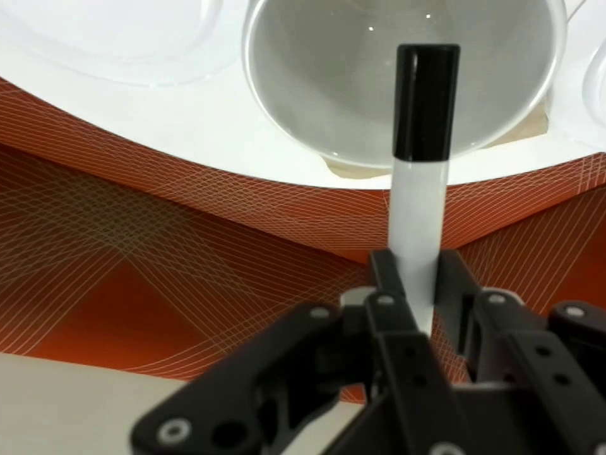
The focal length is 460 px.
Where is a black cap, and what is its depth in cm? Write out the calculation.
Location: (427, 60)
Opposite edges: (423, 161), (429, 45)
Size in pixels = sqrt((429 - 423)^2 + (161 - 45)^2) = 116 px
True size ≈ 3.3 cm
Distance from the camera = focal length * true size / size in pixels = 460 * 3.3 / 116 = 13.1 cm
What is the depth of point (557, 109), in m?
0.306
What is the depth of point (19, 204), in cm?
82.7
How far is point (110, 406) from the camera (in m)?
0.948
